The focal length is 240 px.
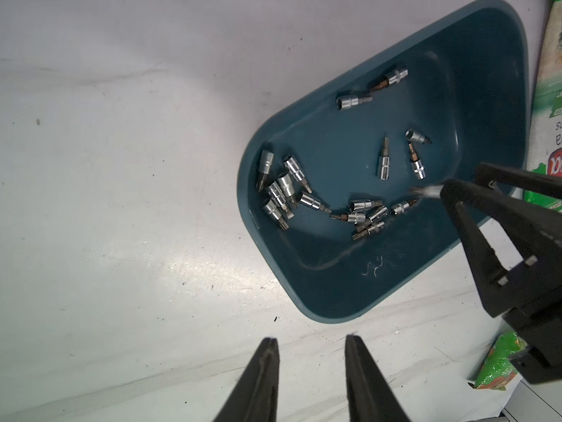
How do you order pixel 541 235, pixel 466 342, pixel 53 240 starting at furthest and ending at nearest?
pixel 466 342, pixel 53 240, pixel 541 235

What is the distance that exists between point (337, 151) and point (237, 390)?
191 mm

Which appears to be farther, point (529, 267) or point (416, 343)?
point (416, 343)

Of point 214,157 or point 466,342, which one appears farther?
point 466,342

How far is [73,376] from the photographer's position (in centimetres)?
21.7

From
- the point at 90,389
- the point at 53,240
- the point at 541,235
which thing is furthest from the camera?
the point at 90,389

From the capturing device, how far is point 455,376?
0.426 metres

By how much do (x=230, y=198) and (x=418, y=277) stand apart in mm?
270

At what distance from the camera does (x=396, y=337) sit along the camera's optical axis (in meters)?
0.336

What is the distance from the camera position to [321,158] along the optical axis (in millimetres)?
216

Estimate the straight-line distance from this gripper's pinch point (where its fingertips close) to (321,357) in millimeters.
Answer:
247

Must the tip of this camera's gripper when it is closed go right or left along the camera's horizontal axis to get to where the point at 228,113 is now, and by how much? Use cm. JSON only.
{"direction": "left", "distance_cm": 4.7}

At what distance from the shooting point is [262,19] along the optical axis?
0.567 ft

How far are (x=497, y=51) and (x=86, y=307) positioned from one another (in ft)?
1.254

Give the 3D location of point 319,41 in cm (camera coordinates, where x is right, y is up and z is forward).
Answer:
(3.2, 12.8, 18.7)

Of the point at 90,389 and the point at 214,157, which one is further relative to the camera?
the point at 90,389

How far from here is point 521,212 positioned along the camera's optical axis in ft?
0.366

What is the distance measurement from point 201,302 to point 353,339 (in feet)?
0.588

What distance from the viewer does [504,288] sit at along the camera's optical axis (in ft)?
0.380

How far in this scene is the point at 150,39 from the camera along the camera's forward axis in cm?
16.1

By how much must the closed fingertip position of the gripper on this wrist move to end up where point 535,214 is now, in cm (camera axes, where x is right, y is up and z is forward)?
(12.0, 4.9, 1.3)

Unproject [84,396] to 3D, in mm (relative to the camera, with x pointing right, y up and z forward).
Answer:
(-175, -155, 226)

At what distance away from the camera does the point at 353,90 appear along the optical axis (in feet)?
0.666

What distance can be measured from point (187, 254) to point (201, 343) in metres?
0.095

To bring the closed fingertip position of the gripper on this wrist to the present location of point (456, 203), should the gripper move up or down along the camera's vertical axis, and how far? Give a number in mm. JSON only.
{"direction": "up", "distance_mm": 55}

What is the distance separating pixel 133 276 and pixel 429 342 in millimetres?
421

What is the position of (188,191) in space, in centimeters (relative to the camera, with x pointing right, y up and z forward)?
(-7.4, 1.5, 19.6)
